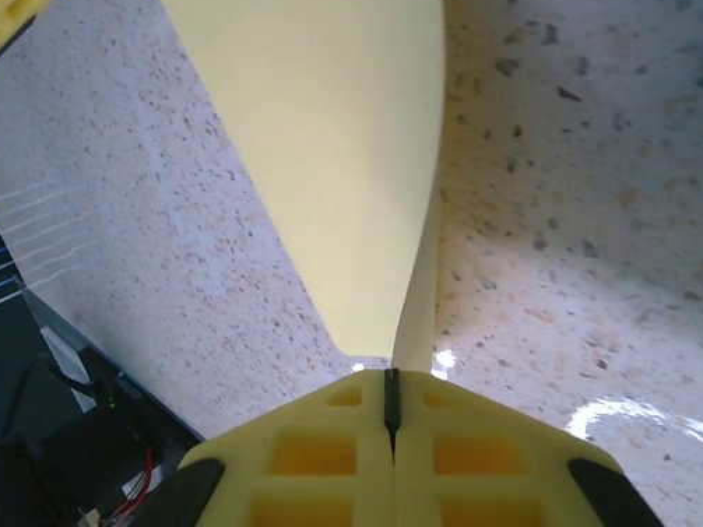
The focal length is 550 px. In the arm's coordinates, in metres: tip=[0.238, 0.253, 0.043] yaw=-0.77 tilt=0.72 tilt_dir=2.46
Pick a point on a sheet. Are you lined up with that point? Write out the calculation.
Sheet: at (316, 66)
Going straight down, the gripper lands at: (507, 293)
Gap right in the picture ≈ -0.052 m
Gap up in the picture ≈ 0.041 m
Picture right, in the arm's axes = (cos(yaw), sin(yaw)) = (cos(-0.77), sin(-0.77)) = (0.718, -0.696)
Picture up, in the arm's axes = (-sin(yaw), cos(yaw)) = (0.696, 0.718)
Move = gap right × picture right + gap up × picture up = -0.052 × (0.718, -0.696) + 0.041 × (0.696, 0.718) = (-0.009, 0.066) m
New position = tip + move = (0.238, 0.253) + (-0.009, 0.066) = (0.229, 0.319) m
Distance to move = √((-0.009)² + 0.066²) = 0.067 m
Lined up (within 0.02 m)? 0.067 ≥ 0.02, so no
